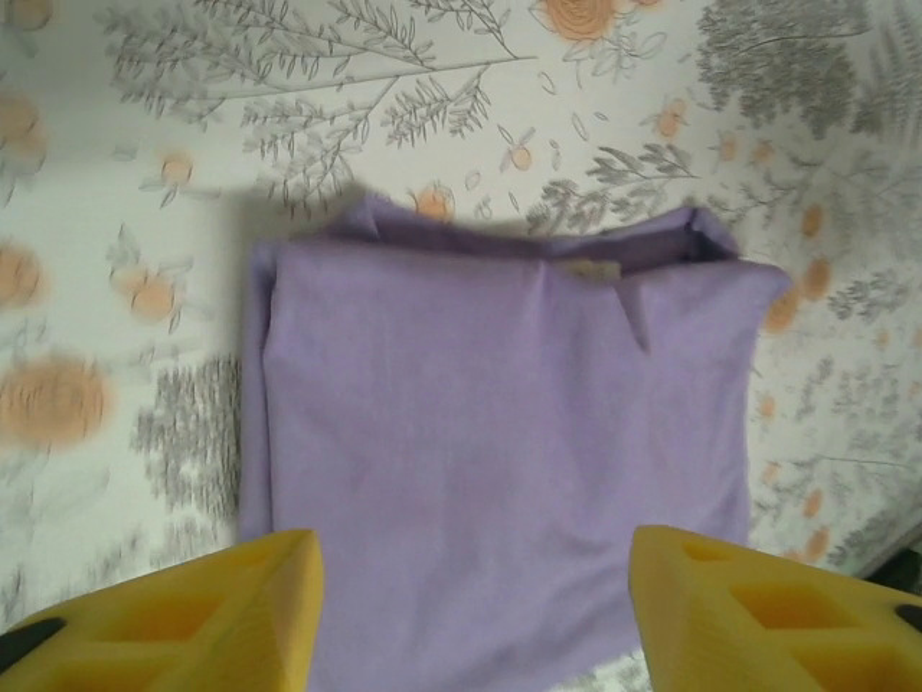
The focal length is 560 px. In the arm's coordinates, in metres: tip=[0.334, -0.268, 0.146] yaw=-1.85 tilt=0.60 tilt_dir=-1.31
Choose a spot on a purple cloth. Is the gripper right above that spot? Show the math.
Purple cloth: at (476, 414)
Where the gripper would land: (307, 406)
Error right in the image ≈ 0.061 m
Error up in the image ≈ -0.011 m
Image right, in the arm's axes = (cos(yaw), sin(yaw)) = (cos(-1.85), sin(-1.85)) = (-0.276, -0.961)
Image up, in the arm's axes = (-sin(yaw), cos(yaw)) = (0.961, -0.276)
Move = error right × image right + error up × image up = 0.061 × (-0.276, -0.961) + (-0.011) × (0.961, -0.276) = (-0.027, -0.056) m
Target = tip + move = (0.334, -0.268) + (-0.027, -0.056) = (0.307, -0.324) m
Length of the move = √((-0.027)² + (-0.056)²) = 0.062 m
Lined up (within 0.02 m)? 0.062 ≥ 0.02, so no
